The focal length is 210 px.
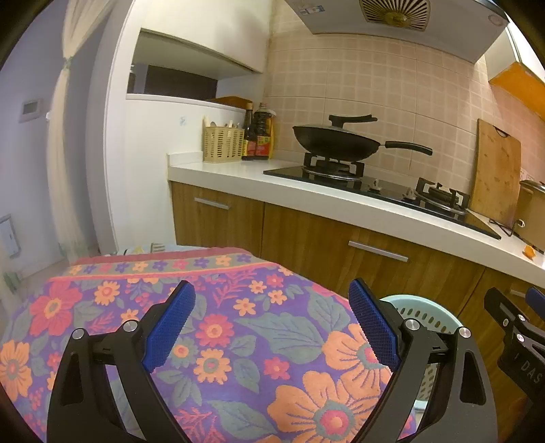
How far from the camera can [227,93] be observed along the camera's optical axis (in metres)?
1.081

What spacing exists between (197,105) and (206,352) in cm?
79.9

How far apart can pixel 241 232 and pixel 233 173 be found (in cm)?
17.0

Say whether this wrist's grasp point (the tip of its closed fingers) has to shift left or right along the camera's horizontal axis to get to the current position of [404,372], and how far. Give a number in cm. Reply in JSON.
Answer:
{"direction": "right", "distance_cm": 4.2}

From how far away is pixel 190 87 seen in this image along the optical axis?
92.9 cm

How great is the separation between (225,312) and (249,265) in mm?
111

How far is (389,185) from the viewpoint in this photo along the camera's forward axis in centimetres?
69.1

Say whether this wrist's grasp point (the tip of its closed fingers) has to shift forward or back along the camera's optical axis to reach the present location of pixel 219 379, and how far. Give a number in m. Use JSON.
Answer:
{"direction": "forward", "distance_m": 0.031}

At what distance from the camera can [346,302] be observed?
280mm

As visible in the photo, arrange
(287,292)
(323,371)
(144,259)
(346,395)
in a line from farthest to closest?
(144,259), (287,292), (323,371), (346,395)

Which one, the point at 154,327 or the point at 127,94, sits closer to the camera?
the point at 154,327

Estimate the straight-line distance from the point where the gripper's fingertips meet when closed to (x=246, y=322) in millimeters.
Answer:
141

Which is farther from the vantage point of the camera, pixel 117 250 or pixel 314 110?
pixel 314 110

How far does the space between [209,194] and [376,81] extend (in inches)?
35.22

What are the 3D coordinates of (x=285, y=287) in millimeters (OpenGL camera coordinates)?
(20, -92, -305)

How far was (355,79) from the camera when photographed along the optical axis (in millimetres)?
760

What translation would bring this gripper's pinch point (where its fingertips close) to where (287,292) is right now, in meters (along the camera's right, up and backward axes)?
(0.022, -0.063, -0.165)

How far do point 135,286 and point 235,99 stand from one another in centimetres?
94.1

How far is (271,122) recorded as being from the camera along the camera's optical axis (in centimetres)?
96.8

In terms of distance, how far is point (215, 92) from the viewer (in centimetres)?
110.3

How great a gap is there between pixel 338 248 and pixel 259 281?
0.767ft

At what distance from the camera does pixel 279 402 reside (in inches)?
5.67

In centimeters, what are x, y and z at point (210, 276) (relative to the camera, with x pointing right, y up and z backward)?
(-9.8, -8.0, -31.5)

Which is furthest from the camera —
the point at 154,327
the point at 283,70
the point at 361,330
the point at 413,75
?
the point at 283,70

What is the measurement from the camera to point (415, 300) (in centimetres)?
35.7

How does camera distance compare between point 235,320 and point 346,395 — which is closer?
point 346,395

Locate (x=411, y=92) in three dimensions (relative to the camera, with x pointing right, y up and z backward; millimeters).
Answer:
(636, 608, -650)
